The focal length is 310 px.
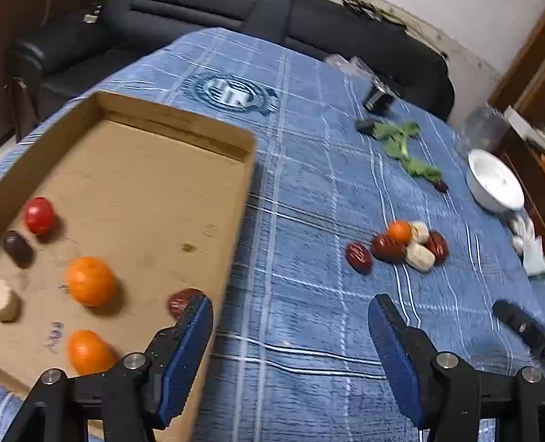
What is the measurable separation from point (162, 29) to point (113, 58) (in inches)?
10.31

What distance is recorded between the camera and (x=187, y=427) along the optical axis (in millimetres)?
132

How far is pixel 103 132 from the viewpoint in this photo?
299 millimetres

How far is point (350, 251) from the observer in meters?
0.294

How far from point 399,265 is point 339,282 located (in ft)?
0.285

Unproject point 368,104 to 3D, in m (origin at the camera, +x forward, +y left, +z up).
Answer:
(0.558, -0.189, 0.233)

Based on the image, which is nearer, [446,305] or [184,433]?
[184,433]

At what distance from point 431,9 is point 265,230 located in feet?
5.263

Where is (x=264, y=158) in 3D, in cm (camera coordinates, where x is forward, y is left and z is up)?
(36.0, 1.0, 7.5)

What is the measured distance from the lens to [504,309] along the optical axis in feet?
0.623

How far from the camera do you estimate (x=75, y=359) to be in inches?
5.45

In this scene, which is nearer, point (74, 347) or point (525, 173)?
point (74, 347)

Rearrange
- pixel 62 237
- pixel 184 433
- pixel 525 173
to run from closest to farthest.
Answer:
pixel 184 433 → pixel 62 237 → pixel 525 173

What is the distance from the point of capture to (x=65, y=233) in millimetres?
210

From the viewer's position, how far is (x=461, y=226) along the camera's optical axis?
39.5cm

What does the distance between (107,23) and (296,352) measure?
1.641 meters

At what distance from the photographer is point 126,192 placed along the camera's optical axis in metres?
0.259

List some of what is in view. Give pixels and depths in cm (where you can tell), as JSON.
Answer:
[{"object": "red fruit", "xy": [38, 215], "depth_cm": 18.7}, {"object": "dark sofa", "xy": [193, 8], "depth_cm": 113.6}, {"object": "dark date", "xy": [18, 248]}, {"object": "red date", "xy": [183, 299]}, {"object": "shallow cardboard box", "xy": [173, 118], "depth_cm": 31.3}]
